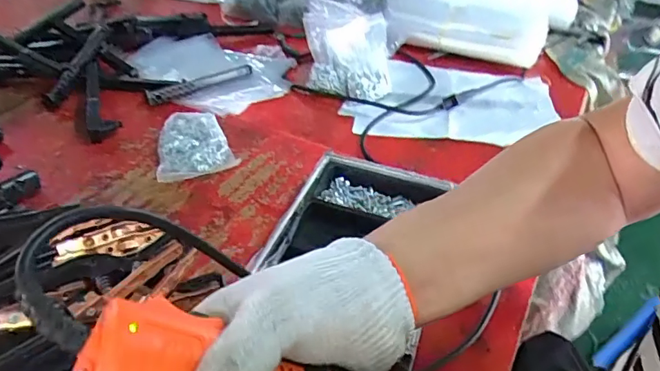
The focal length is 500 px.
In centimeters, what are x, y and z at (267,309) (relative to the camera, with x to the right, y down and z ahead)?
(-2.6, 5.3, 21.0)

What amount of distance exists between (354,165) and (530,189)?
265mm

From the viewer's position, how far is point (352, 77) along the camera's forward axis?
747mm

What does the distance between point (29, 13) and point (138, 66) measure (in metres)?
0.411

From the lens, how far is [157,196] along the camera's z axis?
56.1 cm

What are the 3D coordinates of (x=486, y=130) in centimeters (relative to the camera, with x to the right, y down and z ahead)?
(22.3, -7.9, 70.8)

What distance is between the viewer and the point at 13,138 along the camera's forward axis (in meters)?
0.632

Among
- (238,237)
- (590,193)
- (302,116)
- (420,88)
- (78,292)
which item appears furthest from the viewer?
(420,88)

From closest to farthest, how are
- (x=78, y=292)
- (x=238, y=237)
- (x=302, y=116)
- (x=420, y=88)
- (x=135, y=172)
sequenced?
1. (x=78, y=292)
2. (x=238, y=237)
3. (x=135, y=172)
4. (x=302, y=116)
5. (x=420, y=88)

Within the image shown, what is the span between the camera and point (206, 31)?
0.883 meters

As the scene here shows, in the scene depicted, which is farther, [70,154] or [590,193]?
[70,154]

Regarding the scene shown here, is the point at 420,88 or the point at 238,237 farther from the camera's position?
the point at 420,88

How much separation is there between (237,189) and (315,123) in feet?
0.621

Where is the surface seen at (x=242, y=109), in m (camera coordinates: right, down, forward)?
(-0.127, -0.109, 0.712)

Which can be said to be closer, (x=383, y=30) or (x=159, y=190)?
(x=159, y=190)

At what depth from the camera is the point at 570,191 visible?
0.331m

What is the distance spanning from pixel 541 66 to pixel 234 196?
0.576 meters

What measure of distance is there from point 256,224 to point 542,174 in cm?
30.3

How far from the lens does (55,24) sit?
0.761 m

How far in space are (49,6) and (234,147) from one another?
62.5 centimetres

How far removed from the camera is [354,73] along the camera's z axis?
749 mm

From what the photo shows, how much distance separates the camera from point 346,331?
23.0 centimetres

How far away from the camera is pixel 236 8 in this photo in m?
0.961
